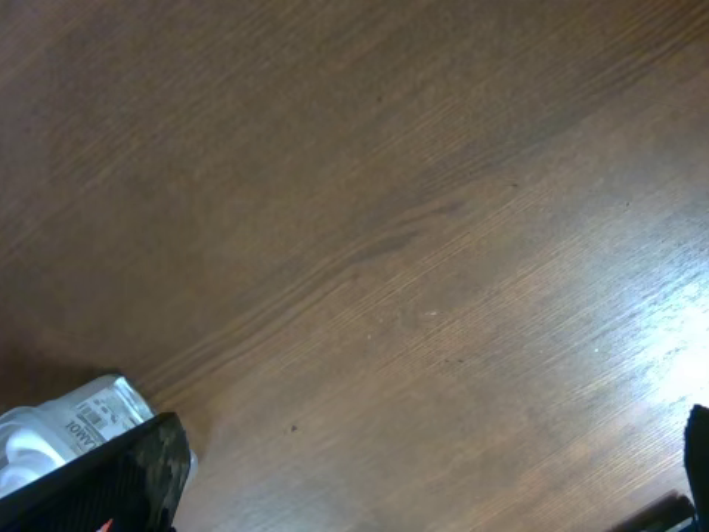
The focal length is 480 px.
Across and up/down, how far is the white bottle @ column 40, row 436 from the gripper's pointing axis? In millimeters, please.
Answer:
Left 241 mm; down 154 mm
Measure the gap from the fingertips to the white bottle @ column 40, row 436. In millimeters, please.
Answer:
Around 326 mm
